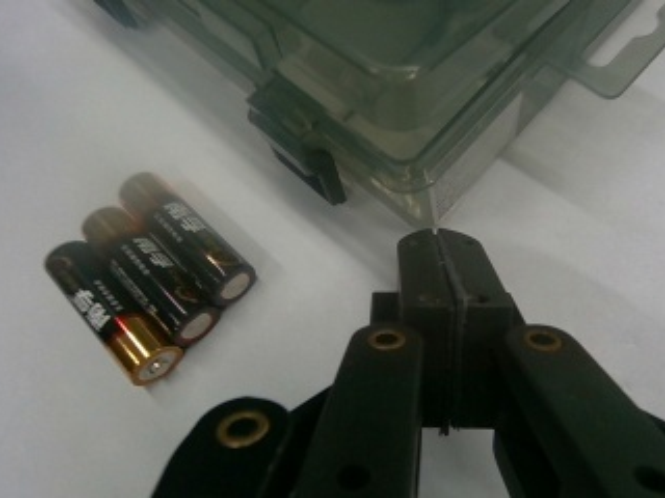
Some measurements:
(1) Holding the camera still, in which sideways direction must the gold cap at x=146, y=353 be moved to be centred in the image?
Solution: right
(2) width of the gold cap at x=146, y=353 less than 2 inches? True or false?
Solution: true
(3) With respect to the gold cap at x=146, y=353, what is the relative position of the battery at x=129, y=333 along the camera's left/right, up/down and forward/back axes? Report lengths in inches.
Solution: left 0.2 inches, up 0.2 inches and forward 0.1 inches
